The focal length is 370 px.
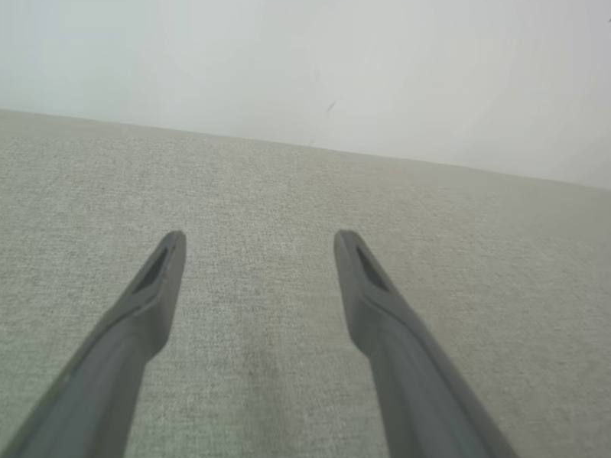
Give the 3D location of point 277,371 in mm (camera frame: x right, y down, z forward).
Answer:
(-11, 56, 144)

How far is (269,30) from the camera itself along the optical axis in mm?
457

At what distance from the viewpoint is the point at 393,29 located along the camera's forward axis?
1.636 feet

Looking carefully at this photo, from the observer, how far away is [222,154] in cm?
29.9

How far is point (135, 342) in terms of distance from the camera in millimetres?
75

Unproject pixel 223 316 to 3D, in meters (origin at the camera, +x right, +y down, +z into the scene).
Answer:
(-0.035, 0.038, 0.156)

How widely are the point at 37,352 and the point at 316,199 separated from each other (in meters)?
0.189

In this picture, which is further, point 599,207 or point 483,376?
point 599,207

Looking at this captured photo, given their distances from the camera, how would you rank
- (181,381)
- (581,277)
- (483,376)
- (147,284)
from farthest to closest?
1. (581,277)
2. (483,376)
3. (181,381)
4. (147,284)

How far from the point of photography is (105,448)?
59mm

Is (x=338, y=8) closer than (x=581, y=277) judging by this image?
No

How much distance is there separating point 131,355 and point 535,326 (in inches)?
8.58

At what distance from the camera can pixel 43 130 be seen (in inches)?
10.08

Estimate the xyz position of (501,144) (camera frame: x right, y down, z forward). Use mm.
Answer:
(323, -140, 656)

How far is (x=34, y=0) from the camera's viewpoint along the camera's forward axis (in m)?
0.367

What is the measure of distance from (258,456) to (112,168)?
192mm

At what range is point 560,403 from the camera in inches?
6.97

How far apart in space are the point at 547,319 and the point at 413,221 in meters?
0.098

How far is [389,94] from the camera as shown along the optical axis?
0.551 metres

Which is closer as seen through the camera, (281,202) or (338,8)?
(281,202)

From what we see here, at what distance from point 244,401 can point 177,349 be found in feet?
0.105

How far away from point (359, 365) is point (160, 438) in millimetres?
83

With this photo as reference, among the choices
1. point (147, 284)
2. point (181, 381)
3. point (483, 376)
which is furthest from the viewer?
point (483, 376)
